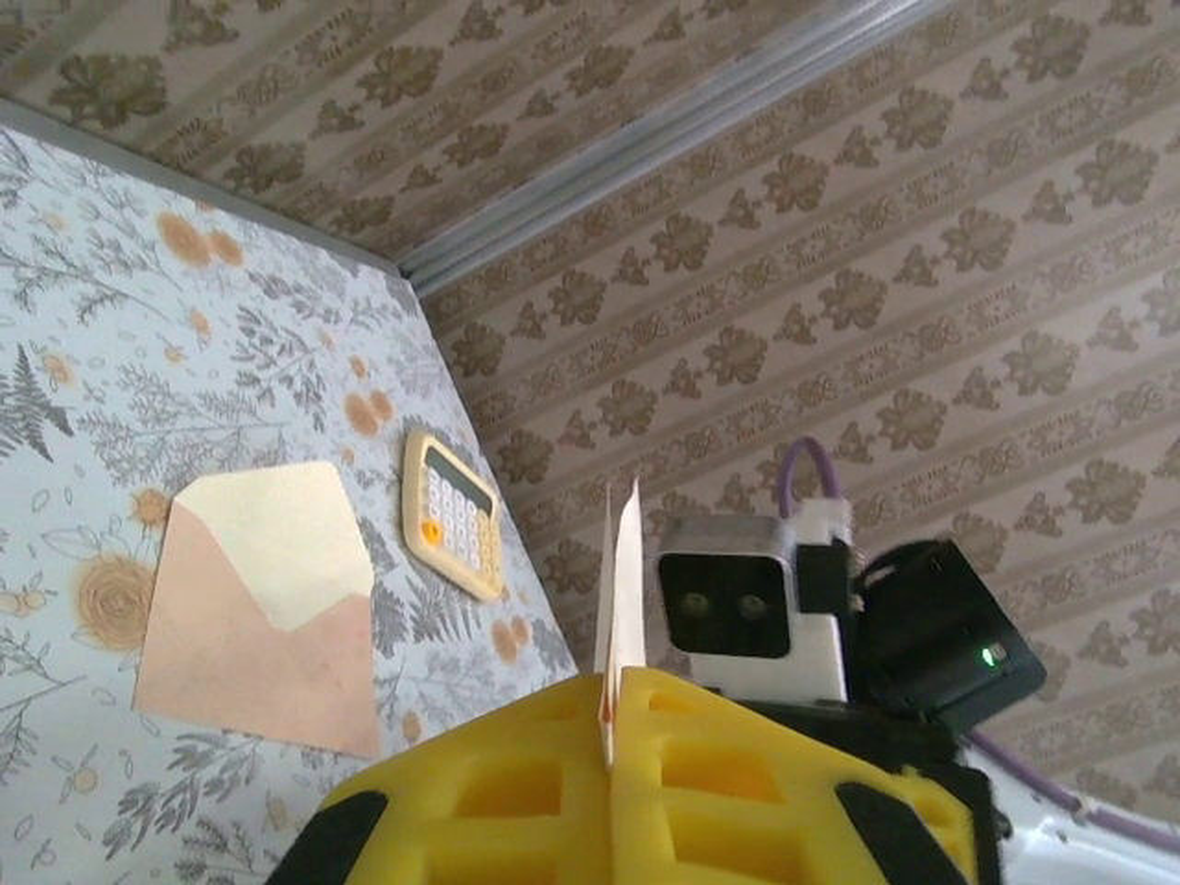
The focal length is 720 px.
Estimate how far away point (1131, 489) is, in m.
0.704
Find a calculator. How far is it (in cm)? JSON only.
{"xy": [452, 513], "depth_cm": 61.8}
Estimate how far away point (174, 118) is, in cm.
49.3
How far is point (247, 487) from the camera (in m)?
0.422
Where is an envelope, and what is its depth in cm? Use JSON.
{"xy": [255, 618], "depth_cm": 39.9}
